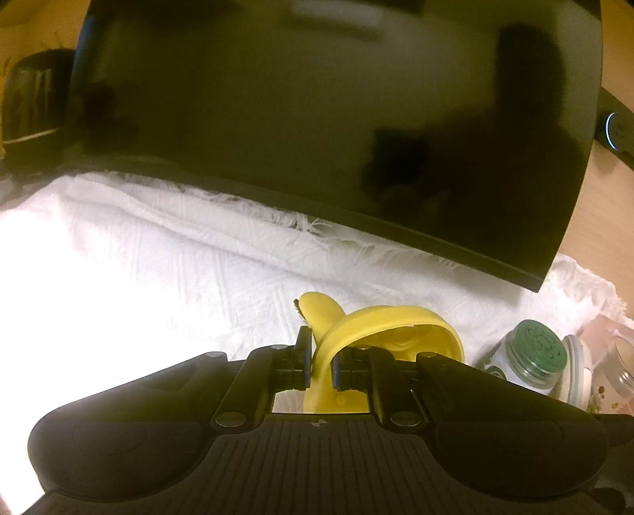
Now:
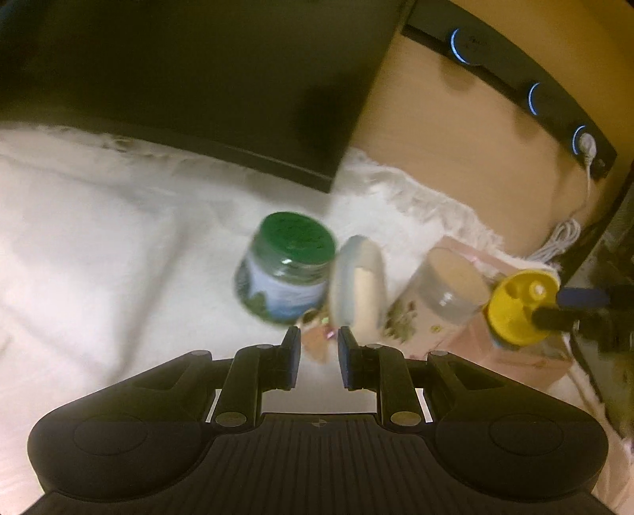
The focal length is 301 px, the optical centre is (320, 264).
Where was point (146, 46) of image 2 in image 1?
[366, 121]
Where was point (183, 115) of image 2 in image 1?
[413, 209]
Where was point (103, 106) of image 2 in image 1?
[304, 183]
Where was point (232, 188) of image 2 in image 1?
[438, 281]
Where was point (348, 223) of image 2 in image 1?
[532, 312]
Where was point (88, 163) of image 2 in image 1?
[283, 247]
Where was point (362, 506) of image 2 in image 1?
on the gripper
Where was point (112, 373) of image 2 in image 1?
hidden
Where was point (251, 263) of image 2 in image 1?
[507, 372]
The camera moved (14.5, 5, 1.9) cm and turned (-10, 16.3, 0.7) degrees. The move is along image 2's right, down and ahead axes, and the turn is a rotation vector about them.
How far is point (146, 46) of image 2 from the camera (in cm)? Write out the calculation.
Same point in image 1: (366, 121)
Lens distortion: too large to triangulate
Estimated depth ≈ 19.9 cm
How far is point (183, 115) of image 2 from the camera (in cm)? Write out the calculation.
Same point in image 1: (413, 209)
Lens distortion: too large to triangulate
Estimated depth ≈ 25.0 cm
